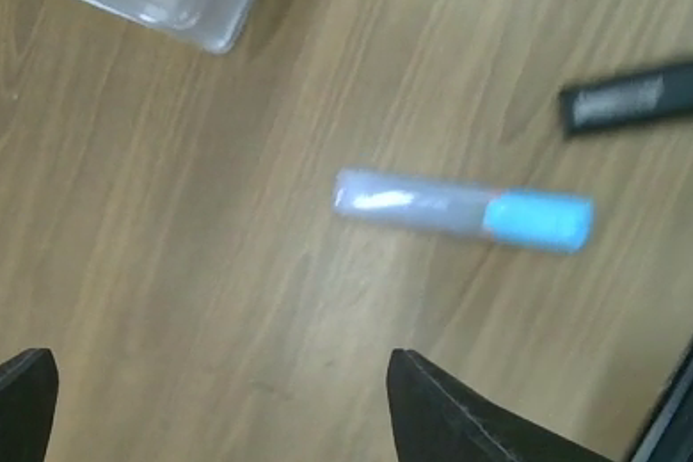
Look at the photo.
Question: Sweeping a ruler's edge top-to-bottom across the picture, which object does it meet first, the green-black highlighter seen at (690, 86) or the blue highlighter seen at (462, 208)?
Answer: the green-black highlighter

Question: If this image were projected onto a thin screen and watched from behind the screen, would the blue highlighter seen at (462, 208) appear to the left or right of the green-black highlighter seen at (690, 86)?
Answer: right

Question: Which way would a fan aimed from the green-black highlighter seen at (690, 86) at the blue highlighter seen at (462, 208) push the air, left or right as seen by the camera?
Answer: left

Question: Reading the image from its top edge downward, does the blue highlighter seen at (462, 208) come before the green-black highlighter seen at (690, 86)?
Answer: no

